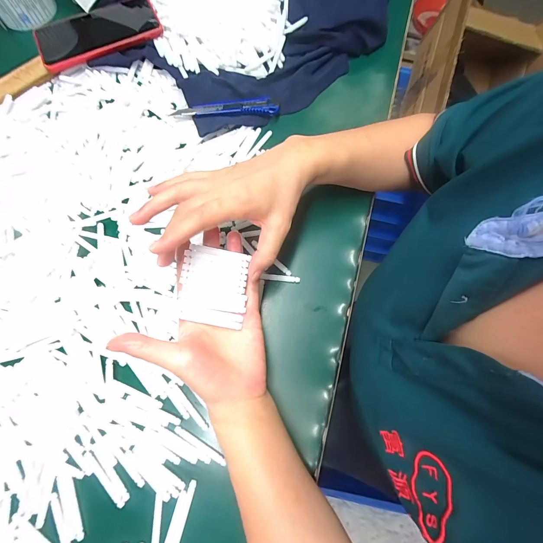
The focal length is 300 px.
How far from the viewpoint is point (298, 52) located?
42.4 centimetres

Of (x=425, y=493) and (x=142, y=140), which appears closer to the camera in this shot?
(x=425, y=493)

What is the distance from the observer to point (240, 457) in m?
0.24

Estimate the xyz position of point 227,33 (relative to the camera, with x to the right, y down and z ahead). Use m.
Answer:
(-0.063, -0.339, 0.425)

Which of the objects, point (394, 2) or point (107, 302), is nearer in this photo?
point (107, 302)

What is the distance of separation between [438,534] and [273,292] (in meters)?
0.23

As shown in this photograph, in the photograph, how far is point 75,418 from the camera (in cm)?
28.7

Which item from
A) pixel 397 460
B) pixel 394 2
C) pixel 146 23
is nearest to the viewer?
pixel 397 460

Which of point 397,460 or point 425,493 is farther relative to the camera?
point 397,460

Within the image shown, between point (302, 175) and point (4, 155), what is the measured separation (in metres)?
0.37

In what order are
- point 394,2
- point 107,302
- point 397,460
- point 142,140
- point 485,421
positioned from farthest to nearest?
point 394,2, point 142,140, point 107,302, point 397,460, point 485,421

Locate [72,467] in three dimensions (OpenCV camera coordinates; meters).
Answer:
(-0.185, 0.182, 0.278)

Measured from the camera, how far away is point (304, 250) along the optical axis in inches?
13.90

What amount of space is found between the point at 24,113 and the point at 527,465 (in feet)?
1.94

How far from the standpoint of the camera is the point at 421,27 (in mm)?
1159

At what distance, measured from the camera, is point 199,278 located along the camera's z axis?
270mm

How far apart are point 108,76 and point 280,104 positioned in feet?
0.79

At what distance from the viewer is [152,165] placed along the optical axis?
37.3 cm

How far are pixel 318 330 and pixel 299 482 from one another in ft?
0.46

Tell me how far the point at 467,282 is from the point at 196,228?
0.19 metres

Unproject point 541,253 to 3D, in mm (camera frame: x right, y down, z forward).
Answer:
(149, -10, 164)

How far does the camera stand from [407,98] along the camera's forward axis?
26.99 inches

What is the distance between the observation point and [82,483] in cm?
27.5
